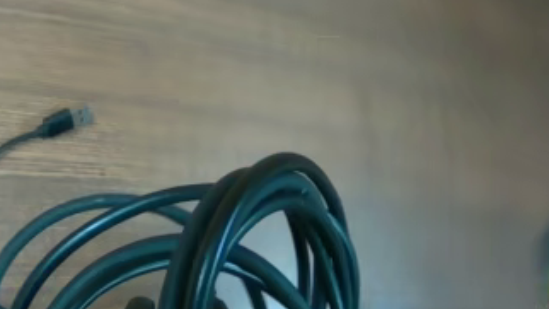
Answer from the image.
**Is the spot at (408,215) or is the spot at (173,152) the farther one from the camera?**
The spot at (408,215), I'd say.

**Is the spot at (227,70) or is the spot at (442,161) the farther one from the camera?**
The spot at (442,161), I'd say.

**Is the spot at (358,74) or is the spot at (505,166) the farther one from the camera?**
The spot at (505,166), I'd say.

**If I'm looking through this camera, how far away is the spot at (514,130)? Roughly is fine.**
Somewhere near 64 centimetres.

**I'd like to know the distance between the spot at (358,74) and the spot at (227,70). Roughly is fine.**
14 centimetres or so.

